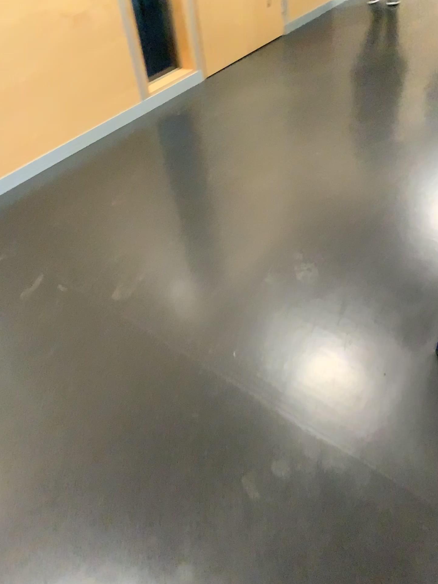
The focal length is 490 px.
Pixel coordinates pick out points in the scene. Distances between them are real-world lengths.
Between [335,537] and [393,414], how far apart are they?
1.30ft

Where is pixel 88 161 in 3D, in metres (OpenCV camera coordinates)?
(-0.76, -0.76, 2.84)

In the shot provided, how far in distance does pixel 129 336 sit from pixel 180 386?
310 millimetres

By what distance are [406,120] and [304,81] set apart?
90 cm

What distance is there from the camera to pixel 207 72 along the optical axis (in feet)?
11.3

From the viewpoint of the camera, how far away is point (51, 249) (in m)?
2.23

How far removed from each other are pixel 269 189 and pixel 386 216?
572mm

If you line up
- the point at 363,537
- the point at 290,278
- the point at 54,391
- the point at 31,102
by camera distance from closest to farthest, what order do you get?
1. the point at 363,537
2. the point at 54,391
3. the point at 290,278
4. the point at 31,102

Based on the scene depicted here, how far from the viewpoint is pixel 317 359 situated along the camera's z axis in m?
1.59

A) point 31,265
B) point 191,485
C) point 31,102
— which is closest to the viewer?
point 191,485

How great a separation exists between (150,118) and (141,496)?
2516 mm

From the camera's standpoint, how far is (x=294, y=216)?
2.17 metres

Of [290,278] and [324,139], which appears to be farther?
[324,139]

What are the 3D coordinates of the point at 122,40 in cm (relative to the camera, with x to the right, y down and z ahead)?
(-57, -149, 287)

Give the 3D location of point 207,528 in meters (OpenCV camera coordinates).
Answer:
(-0.03, 0.60, 1.25)

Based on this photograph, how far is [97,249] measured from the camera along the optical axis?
7.15 ft

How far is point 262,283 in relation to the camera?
1884mm

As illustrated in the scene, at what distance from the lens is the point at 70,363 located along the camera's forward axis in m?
1.71

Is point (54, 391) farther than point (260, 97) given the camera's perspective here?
No

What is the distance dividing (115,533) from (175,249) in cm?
117

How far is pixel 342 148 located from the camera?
257cm

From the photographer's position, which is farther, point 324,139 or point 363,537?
point 324,139

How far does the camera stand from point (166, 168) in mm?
2637
